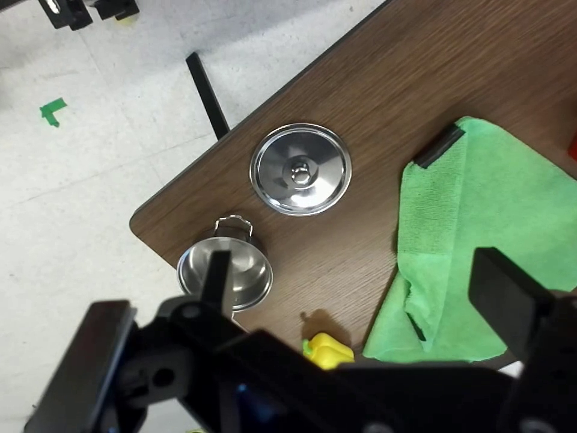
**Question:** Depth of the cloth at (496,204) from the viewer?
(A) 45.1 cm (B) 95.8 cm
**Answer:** A

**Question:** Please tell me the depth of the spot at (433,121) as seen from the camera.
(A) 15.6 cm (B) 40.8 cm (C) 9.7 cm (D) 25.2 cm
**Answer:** B

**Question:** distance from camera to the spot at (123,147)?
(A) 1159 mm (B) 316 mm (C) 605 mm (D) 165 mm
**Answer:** A

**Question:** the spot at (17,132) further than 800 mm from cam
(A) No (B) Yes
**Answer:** B

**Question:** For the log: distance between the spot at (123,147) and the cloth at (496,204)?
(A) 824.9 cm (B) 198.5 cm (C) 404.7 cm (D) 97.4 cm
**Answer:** D

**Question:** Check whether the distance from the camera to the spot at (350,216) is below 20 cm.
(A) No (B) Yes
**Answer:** A

